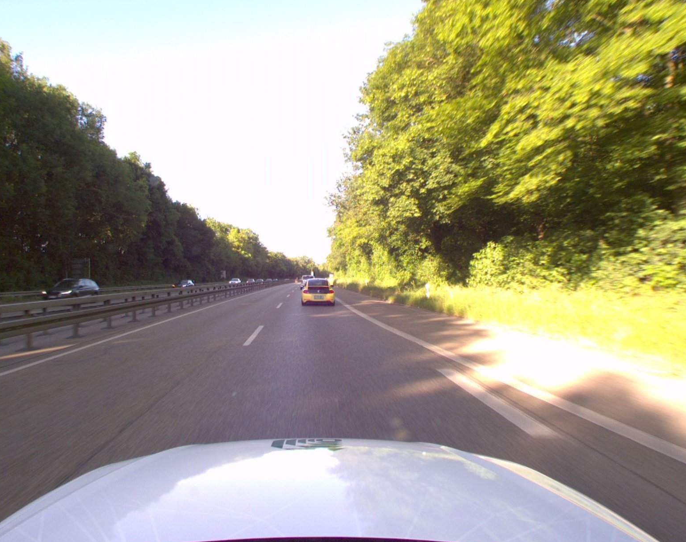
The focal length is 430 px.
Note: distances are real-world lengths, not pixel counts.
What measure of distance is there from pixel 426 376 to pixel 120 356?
5698 millimetres

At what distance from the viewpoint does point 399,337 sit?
1103 centimetres

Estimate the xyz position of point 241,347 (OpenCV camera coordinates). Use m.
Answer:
(-2.29, 1.66, 9.28)

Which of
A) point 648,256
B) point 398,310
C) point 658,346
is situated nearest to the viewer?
point 658,346

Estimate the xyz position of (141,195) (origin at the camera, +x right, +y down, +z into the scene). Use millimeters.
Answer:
(-22892, -8419, 46466)

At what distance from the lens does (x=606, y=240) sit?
49.6ft

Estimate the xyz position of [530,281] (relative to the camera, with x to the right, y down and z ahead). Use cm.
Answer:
(764, 43, 1874)

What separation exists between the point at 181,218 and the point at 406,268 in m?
49.6

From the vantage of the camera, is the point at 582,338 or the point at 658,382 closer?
the point at 658,382

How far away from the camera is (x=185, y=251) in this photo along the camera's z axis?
7407cm

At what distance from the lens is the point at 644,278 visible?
46.5ft

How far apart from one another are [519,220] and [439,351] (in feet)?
57.1

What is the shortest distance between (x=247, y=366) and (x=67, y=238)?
39.2 meters

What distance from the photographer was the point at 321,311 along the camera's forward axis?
1906 centimetres

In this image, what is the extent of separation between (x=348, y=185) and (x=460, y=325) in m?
17.8

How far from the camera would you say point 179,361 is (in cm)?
762

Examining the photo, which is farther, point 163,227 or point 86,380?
point 163,227

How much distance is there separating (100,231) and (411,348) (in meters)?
54.0

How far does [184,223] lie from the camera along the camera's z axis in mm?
74576

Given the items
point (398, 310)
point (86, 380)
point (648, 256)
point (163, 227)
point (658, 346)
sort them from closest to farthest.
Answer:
1. point (86, 380)
2. point (658, 346)
3. point (648, 256)
4. point (398, 310)
5. point (163, 227)

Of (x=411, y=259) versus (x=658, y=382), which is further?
(x=411, y=259)

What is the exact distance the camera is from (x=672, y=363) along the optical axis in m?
7.69

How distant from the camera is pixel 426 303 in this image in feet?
68.4
